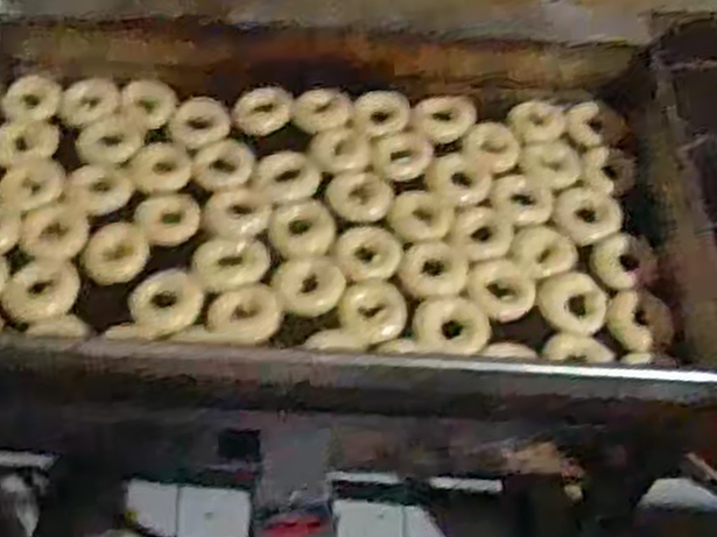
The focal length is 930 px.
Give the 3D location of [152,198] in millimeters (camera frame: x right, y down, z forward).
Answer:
(-241, -82, 1070)

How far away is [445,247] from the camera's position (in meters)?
1.06

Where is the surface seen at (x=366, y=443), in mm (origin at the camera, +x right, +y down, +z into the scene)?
(8, 212, 1155)

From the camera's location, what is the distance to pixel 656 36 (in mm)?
1122

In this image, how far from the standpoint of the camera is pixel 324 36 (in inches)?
48.95

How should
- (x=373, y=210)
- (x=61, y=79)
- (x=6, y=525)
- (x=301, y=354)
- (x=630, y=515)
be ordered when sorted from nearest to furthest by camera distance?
(x=301, y=354)
(x=373, y=210)
(x=61, y=79)
(x=630, y=515)
(x=6, y=525)

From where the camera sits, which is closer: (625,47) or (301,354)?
(301,354)

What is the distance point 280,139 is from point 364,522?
2.553ft

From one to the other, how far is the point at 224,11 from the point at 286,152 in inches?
9.60

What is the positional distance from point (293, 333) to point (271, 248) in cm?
11.7

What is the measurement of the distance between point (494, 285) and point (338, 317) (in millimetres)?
177

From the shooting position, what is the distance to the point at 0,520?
1.50 metres

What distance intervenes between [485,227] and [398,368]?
0.21 meters

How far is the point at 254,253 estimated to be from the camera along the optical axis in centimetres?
104.0

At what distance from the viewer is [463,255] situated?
105.8 centimetres

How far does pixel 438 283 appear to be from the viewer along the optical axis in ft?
3.37

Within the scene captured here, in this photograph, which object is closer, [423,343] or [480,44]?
[423,343]

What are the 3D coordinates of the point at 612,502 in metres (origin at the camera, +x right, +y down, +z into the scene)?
(0.347, 0.321, 1.339)

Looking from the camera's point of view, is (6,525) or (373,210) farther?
(6,525)

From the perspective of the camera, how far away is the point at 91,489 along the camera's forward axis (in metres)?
1.54

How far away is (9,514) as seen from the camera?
1.51 meters

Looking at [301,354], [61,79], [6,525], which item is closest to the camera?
[301,354]

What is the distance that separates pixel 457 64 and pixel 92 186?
49.3 centimetres
